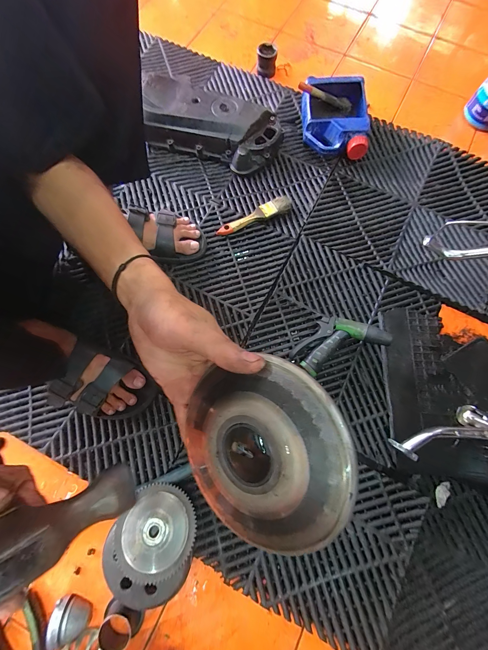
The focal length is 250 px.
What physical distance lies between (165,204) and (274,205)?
243mm

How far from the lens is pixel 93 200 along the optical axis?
27.5 centimetres

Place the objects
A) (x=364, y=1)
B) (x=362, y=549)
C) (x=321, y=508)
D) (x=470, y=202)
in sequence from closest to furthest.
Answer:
(x=321, y=508)
(x=362, y=549)
(x=470, y=202)
(x=364, y=1)

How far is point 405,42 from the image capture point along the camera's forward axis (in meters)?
0.730

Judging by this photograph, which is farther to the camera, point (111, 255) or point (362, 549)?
point (362, 549)

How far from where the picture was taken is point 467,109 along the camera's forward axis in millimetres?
620

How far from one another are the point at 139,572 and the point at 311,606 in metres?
0.261

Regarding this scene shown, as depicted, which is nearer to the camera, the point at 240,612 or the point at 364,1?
the point at 240,612

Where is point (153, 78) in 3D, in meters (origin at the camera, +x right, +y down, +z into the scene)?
(-0.199, -0.541, 0.557)

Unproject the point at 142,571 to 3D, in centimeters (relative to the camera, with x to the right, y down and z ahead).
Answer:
(-14.2, 34.5, 35.5)

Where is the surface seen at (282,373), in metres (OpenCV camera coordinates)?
(0.024, 0.031, 0.161)

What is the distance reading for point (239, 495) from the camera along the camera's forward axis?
168 millimetres

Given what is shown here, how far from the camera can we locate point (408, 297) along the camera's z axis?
520 millimetres

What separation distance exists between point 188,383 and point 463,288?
604 mm

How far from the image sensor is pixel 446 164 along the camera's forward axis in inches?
23.49

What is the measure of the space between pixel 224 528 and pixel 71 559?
0.241m

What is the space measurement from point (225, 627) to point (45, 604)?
0.270 metres

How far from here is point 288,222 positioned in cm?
56.7

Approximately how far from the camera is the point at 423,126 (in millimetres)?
699

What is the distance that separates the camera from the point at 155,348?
216 mm

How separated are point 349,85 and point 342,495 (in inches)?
30.97

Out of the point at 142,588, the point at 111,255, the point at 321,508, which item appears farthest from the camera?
the point at 142,588

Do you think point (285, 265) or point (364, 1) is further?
point (364, 1)
